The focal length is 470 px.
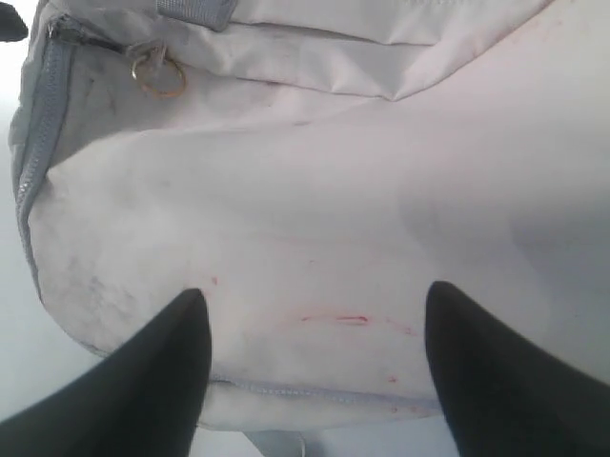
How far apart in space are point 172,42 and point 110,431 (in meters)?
0.264

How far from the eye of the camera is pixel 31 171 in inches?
11.21

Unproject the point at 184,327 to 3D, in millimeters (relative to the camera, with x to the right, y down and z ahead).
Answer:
(-26, 26, 102)

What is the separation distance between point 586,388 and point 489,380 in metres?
0.015

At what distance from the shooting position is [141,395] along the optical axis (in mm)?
79

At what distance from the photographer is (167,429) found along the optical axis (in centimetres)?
9.1

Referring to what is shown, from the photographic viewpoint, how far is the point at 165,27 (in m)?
0.286

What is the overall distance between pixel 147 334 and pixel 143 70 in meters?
0.242

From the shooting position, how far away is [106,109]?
30.1 centimetres

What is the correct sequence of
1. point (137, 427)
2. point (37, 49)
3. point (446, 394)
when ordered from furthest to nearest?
point (37, 49), point (446, 394), point (137, 427)

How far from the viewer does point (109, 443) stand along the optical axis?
6.6 centimetres

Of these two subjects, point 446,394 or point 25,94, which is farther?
point 25,94

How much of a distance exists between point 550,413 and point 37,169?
0.978 feet

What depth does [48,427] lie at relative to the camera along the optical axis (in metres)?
0.065

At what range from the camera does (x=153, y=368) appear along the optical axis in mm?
85

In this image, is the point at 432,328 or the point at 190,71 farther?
the point at 190,71

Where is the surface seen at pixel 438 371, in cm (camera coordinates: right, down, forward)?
(3.2, 3.9, 11.1)

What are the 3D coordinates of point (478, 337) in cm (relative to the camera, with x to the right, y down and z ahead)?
(3.3, 2.4, 8.9)

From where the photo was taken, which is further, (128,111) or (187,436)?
(128,111)

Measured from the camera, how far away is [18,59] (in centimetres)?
50.7

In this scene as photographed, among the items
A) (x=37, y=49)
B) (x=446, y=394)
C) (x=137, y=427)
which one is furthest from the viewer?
(x=37, y=49)

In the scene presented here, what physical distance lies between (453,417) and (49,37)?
29.6cm

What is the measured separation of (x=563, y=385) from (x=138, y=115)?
0.929 ft
